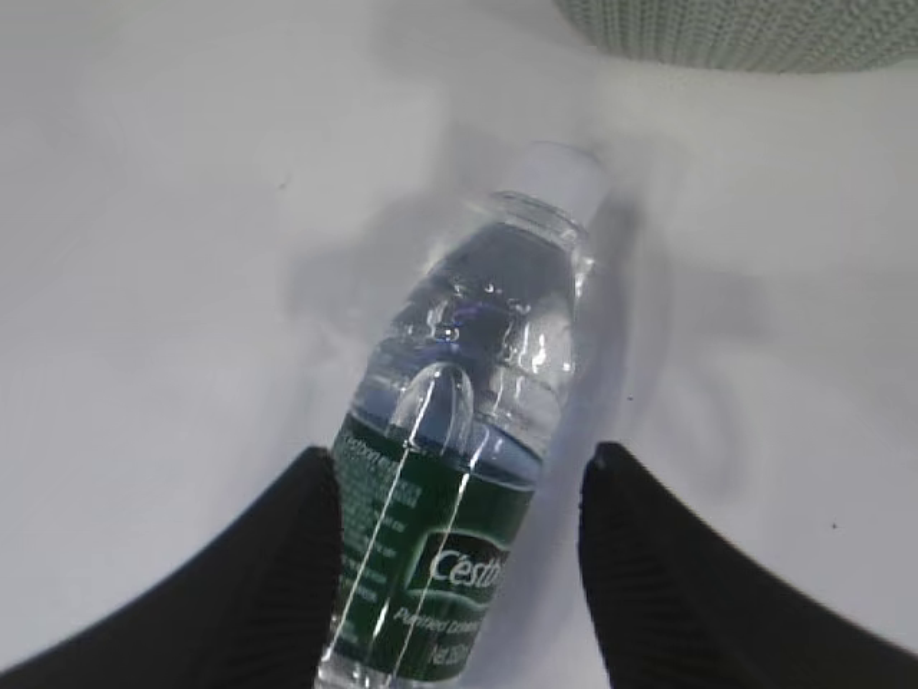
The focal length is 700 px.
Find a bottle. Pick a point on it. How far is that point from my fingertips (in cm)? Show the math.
Where the fingertips would meet: at (455, 464), depth ≈ 12.1 cm
Bottle: at (438, 451), depth ≈ 18.5 cm
Ahead = object depth - fingertip depth = 18.5 - 12.1 = 6.4 cm
Right of the fingertips ≈ -0.5 cm
Down from the fingertips ≈ 1.0 cm
Total distance = √(ahead² + right² + down²) = √(6.4² + (-0.5)² + 1.0²) = 6.5 cm
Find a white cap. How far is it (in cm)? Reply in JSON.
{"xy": [560, 175], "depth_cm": 21.1}
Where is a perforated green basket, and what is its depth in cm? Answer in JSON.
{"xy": [727, 35], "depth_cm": 20.3}
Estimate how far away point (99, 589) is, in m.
0.258
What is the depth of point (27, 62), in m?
0.295
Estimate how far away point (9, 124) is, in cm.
29.3
